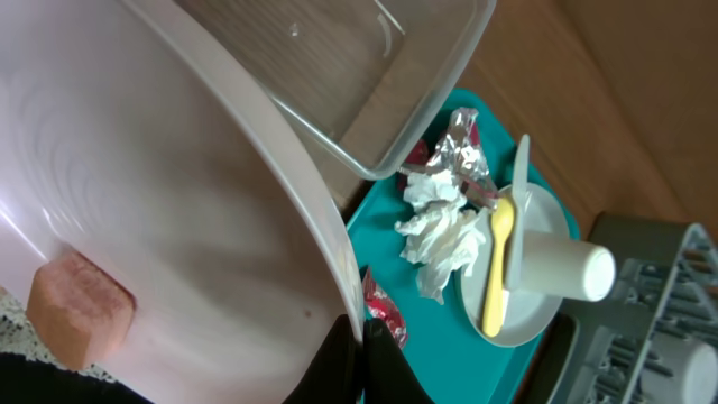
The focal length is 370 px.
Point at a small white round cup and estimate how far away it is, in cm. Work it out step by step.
Pixel: (567, 265)
Edges: (561, 297), (572, 240)
Size in the image = √((572 − 561)² + (297 − 240)²) = 58 px
Actual size ≈ 6.2 cm
Depth = focal length × actual size ÷ size in the image = 370 × 6.2 ÷ 58 = 39.6 cm
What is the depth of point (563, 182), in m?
0.478
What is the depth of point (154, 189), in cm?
10.9
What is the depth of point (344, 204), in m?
0.329
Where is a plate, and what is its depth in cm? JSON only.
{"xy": [532, 309], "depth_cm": 44.5}
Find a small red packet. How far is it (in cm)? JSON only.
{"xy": [379, 303], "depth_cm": 33.4}
